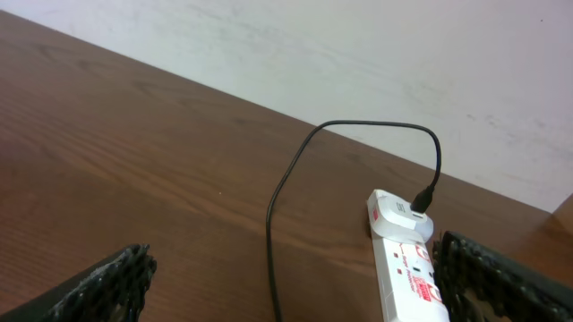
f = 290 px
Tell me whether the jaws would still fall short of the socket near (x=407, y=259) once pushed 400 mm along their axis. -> no
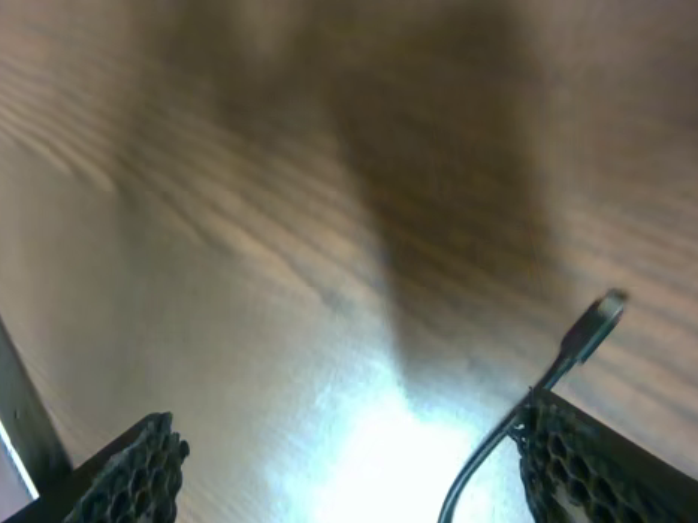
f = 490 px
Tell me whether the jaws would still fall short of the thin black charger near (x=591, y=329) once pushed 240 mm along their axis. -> no
